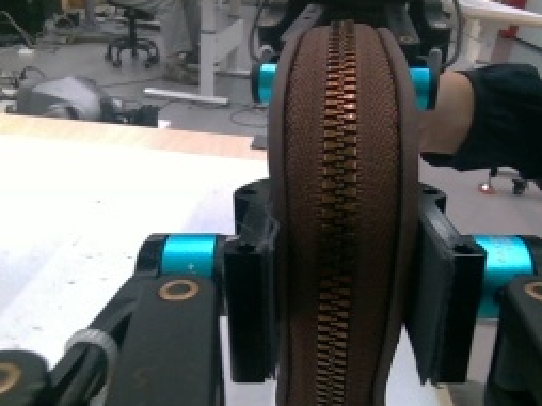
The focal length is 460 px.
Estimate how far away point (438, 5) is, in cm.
21.7
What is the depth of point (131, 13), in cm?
335.5
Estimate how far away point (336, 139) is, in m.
0.084
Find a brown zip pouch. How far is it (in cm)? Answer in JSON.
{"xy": [342, 112], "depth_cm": 8.5}
